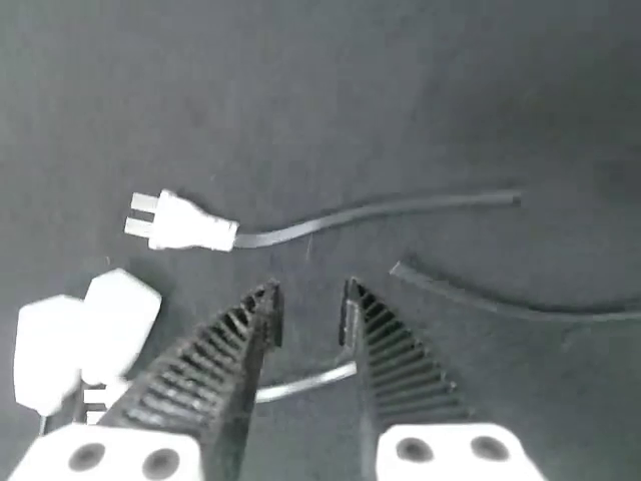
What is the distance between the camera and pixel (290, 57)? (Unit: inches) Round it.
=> Maybe 8 inches.
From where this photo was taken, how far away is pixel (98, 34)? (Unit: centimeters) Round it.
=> Around 22 centimeters.
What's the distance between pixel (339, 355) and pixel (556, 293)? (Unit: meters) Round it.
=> About 0.10 meters.
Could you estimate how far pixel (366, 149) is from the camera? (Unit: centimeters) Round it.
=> Approximately 20 centimeters.
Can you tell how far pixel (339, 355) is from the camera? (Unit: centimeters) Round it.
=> Estimated at 21 centimeters.
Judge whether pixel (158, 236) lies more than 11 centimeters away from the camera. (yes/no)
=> yes
